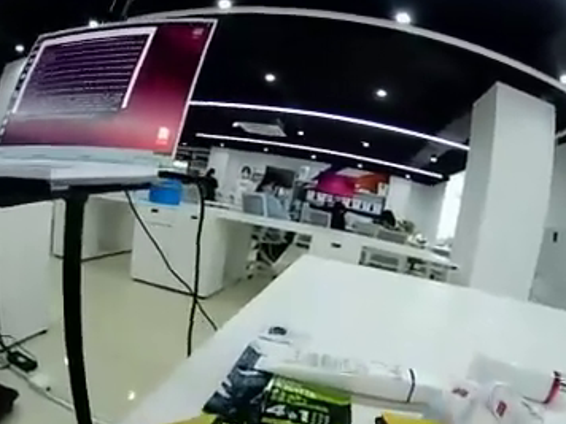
The distance between the lens and the point at (x=115, y=197) is 9.9 ft.
The camera is separated from the point at (x=34, y=327) by 4.7 ft.
Between the point at (x=371, y=391) and the point at (x=434, y=331), the one more in the foreground is the point at (x=371, y=391).
The distance between the lens and the point at (x=80, y=418) is 1.6 ft.
The picture puts the point at (x=361, y=59) at a depth of 11.3 ft.
